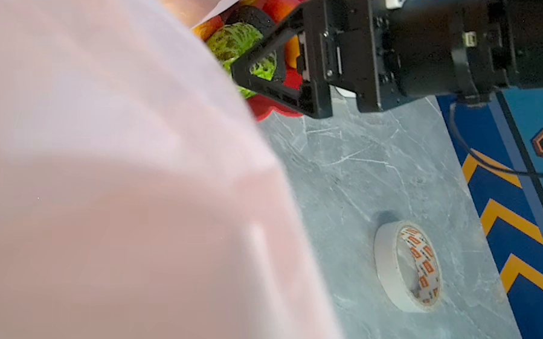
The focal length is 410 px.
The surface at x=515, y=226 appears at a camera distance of 76.9 cm.
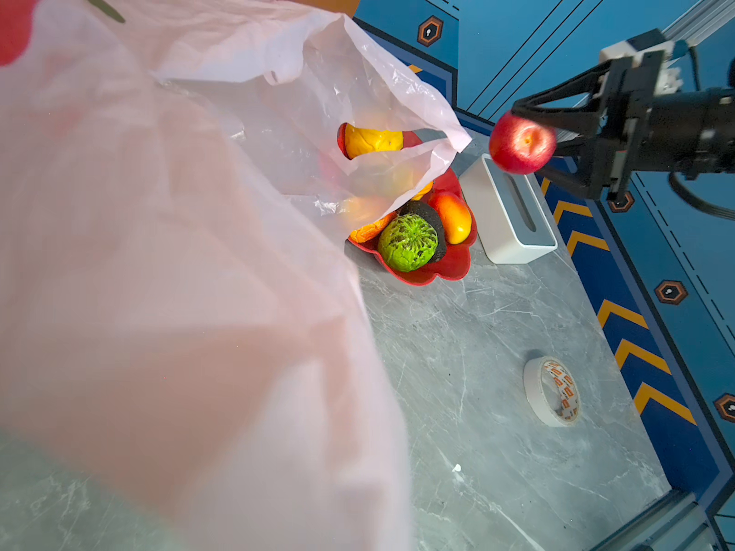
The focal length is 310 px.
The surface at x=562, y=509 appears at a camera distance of 42.1 cm.
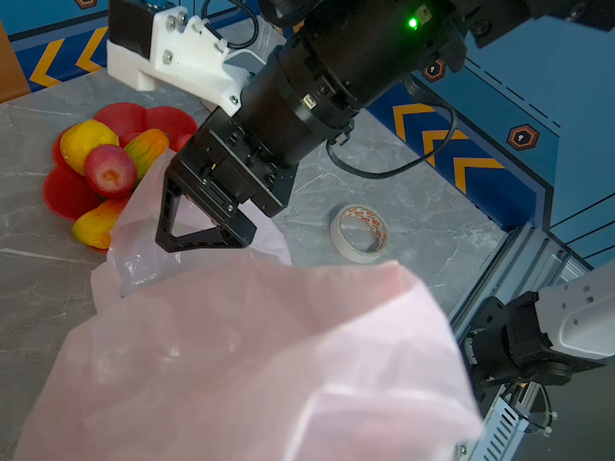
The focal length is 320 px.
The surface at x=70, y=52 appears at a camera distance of 50.3 cm.
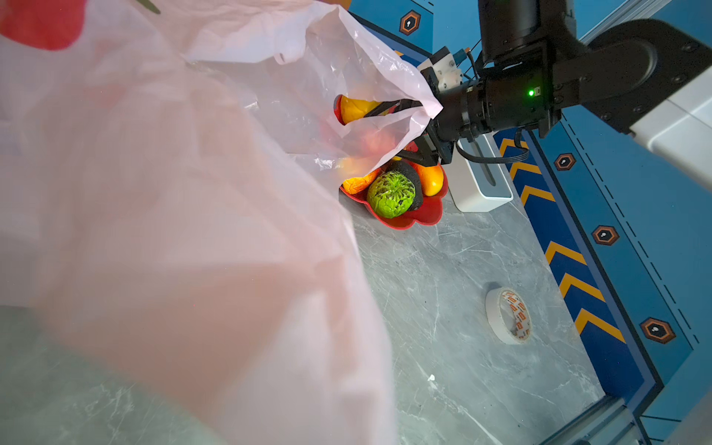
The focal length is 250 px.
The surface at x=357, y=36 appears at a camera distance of 23.3 cm.
